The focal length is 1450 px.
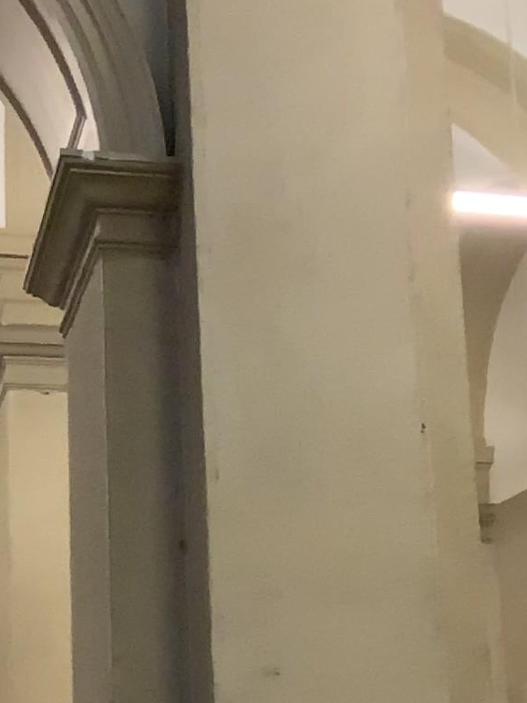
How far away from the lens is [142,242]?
3.37 metres

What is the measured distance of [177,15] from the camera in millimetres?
3480

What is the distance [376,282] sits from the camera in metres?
3.35

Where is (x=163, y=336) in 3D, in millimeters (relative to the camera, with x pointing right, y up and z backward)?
(-223, 30, -3274)

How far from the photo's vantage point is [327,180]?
341 centimetres

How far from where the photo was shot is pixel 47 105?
4.14 metres

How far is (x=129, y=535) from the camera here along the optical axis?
3.17 m

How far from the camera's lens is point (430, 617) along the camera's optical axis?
312 cm

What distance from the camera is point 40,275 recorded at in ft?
11.6

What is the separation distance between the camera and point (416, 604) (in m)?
3.13
